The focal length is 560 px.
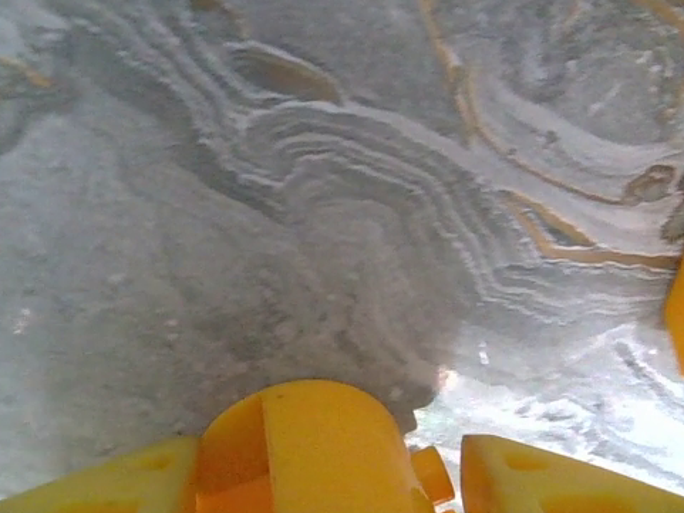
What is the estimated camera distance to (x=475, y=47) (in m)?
0.081

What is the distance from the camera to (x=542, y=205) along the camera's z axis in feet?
0.305

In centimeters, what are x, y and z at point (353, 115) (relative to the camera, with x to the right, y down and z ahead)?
(0.2, -2.0, 8.0)

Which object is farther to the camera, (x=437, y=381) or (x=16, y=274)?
(x=437, y=381)

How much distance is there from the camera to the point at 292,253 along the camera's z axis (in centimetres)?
8.5

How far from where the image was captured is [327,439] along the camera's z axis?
8.1cm

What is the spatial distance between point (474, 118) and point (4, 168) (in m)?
0.066

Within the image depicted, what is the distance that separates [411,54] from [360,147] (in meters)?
0.015

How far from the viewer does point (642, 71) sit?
88 mm

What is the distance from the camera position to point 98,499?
6.9cm

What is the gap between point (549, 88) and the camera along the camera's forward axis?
8.6 cm

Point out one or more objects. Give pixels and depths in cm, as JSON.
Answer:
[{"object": "yellow brick", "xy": [307, 485], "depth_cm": 7.2}]

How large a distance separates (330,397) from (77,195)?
0.049m

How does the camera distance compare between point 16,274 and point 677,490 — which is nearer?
point 16,274

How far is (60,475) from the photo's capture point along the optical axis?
90 mm

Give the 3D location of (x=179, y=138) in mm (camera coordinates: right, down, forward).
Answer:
(-22, -16, 75)

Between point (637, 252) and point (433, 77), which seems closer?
point (433, 77)

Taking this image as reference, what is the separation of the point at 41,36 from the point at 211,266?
0.037 meters
